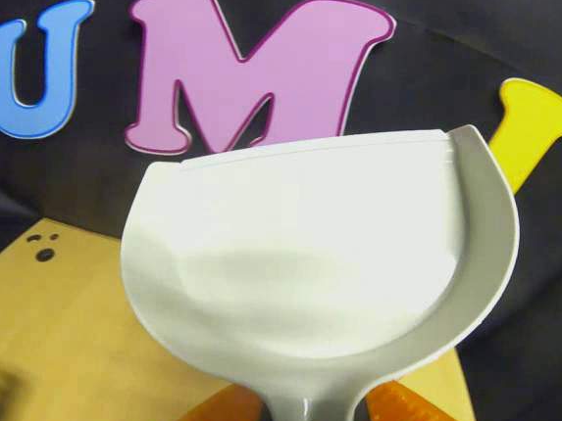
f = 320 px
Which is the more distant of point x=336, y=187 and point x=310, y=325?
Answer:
point x=336, y=187
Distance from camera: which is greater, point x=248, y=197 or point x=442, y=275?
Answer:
Looks like point x=248, y=197.
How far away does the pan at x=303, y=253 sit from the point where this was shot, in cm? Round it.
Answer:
The depth is 15 centimeters.
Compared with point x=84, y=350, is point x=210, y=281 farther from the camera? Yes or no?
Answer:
no
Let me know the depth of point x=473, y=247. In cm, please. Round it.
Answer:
Around 12 centimeters.
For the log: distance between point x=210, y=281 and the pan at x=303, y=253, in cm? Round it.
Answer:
About 5 centimeters apart.
